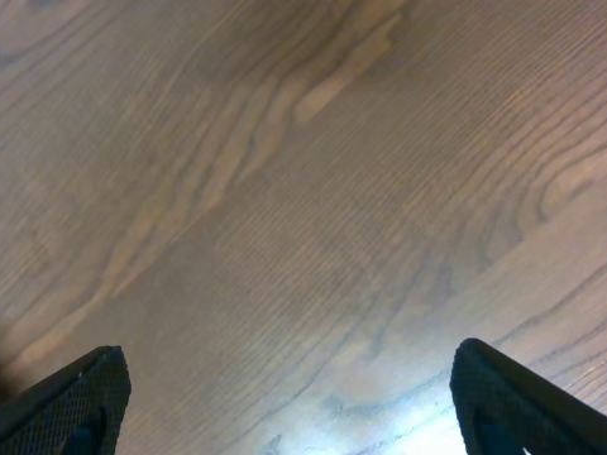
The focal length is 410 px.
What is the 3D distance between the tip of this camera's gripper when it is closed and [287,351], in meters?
0.251

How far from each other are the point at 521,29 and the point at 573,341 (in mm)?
235

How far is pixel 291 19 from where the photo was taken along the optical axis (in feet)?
1.133

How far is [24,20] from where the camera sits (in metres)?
0.392

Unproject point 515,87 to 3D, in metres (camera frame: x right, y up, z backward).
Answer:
(0.160, 0.106, -0.314)

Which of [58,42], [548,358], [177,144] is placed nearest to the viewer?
[548,358]

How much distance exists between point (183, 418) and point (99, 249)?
16.9cm

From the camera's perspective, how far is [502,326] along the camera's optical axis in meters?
0.310

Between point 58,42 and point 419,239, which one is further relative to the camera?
point 58,42

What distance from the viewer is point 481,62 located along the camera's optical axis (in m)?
0.319

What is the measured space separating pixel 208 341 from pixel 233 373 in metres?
0.034

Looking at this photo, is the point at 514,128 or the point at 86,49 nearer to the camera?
the point at 514,128

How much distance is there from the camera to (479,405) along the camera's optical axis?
83 mm

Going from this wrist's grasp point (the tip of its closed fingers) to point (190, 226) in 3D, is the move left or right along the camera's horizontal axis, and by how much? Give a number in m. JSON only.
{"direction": "left", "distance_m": 0.095}

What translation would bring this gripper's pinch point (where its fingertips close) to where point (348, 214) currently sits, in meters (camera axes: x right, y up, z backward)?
(0.039, 0.045, -0.237)

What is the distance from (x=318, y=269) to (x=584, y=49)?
0.846 ft

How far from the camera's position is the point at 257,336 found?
13.42 inches

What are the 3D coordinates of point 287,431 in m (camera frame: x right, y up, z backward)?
(-0.013, -0.167, -0.334)

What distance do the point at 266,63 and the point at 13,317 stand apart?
33.7 cm

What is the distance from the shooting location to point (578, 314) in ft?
0.990

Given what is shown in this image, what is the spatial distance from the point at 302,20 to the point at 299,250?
0.635ft

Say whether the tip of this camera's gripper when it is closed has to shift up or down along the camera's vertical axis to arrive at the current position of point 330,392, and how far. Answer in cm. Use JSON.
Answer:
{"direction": "down", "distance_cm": 9.8}

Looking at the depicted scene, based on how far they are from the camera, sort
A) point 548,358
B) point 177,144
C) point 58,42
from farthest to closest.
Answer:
point 58,42 > point 177,144 > point 548,358

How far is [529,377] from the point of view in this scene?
0.073 m

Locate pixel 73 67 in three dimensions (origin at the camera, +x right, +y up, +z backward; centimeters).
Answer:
(-21.9, 15.3, -38.0)

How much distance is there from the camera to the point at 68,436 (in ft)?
0.243

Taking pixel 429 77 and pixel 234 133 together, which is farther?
pixel 234 133
